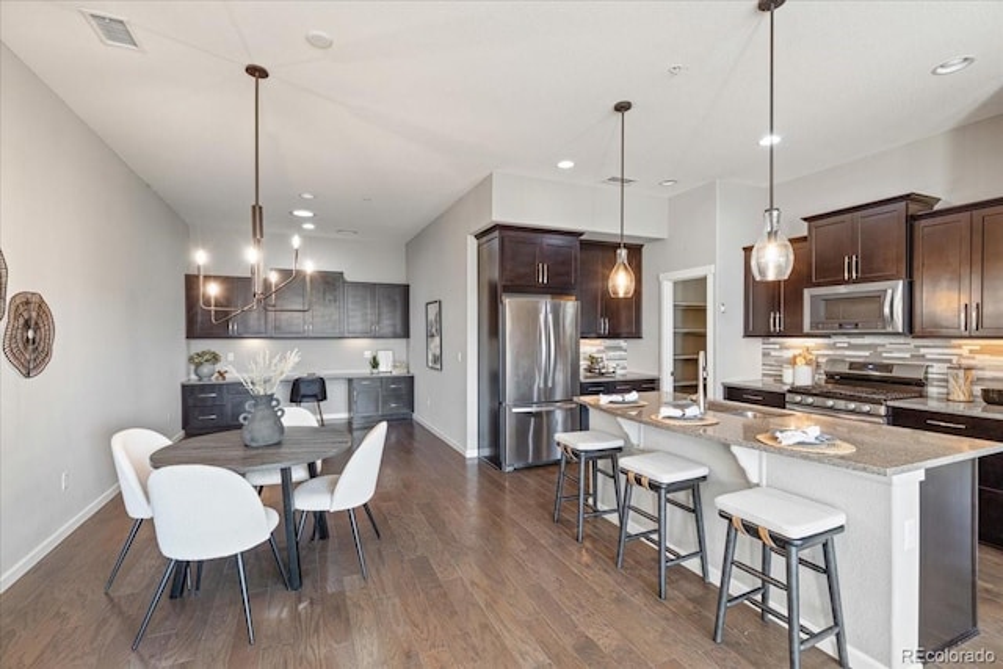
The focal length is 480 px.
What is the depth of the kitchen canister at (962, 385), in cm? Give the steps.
Opposite edges: (960, 365), (960, 402)
Physical span ≈ 27.5 cm
Apparent span = 402 − 365 = 37 px
Depth = focal length × physical span / apparent span = 480 × 27.5 / 37 = 356.8 cm
